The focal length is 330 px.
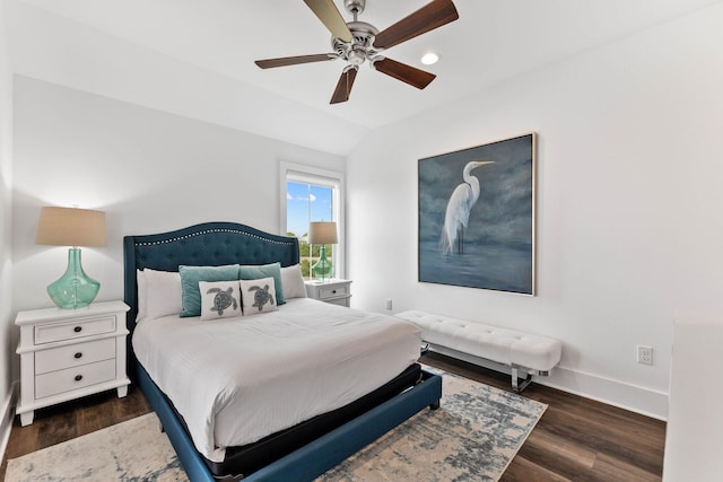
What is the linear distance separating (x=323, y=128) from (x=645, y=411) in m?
4.07

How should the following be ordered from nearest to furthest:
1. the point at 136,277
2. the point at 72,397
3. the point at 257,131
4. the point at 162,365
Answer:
the point at 162,365, the point at 72,397, the point at 136,277, the point at 257,131

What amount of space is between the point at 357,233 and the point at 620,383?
3.20m

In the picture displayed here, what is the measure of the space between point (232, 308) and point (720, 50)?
386 centimetres

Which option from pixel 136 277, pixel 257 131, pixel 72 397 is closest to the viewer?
pixel 72 397

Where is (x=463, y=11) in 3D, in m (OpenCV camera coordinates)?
(0.67, -1.51, 2.15)

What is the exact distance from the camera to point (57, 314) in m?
2.34

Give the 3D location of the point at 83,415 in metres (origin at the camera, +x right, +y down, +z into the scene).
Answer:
(-2.00, 1.26, 2.35)

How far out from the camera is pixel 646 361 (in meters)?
2.36

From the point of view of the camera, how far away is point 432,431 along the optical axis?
7.00ft

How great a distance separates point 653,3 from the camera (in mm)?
2098

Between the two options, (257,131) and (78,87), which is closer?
(78,87)

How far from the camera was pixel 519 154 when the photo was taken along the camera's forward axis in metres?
2.96

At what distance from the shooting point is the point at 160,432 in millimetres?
2127

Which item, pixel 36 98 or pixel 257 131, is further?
pixel 257 131

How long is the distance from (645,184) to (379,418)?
247 cm

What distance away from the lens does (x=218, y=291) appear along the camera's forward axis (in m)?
2.70

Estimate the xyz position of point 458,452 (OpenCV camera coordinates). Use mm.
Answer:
(571, 1249, 1935)

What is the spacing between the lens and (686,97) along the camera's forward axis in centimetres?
220

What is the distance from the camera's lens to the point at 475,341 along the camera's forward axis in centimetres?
287

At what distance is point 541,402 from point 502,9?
2.83 metres

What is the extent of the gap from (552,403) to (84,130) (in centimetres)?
442

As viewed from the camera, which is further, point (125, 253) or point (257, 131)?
point (257, 131)
